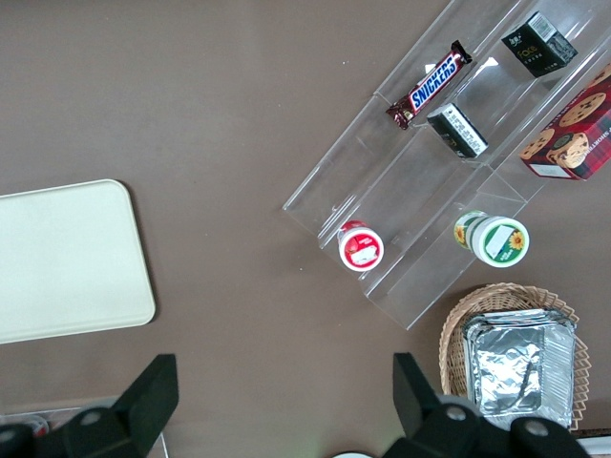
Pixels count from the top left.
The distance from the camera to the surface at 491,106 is 22.7 inches.
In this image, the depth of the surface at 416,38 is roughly 22.3 inches.
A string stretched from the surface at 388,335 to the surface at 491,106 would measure 16.0 inches.
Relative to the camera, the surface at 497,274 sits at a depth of 25.1 inches.
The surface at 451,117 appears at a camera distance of 16.9 inches.
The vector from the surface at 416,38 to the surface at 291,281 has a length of 16.8 inches.
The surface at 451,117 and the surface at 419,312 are 11.6 inches apart.
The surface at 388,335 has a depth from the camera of 25.9 inches.
